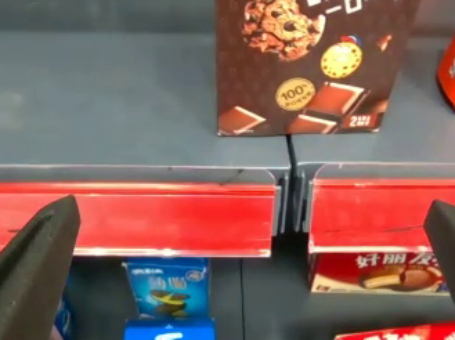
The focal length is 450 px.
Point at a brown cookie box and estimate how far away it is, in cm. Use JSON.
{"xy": [313, 33], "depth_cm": 19.5}
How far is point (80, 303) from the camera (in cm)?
58.4
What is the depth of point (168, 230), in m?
0.231
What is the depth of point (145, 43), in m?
0.303
